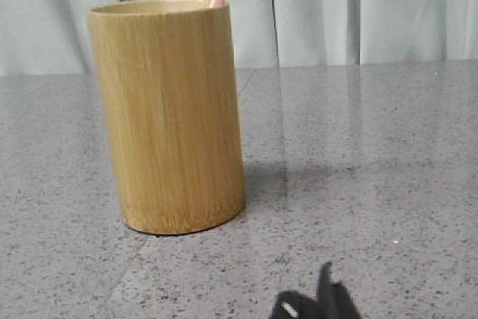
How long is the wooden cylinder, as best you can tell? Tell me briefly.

Looks like 15.1 centimetres.

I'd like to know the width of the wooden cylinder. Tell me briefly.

I'd estimate 7.5 centimetres.

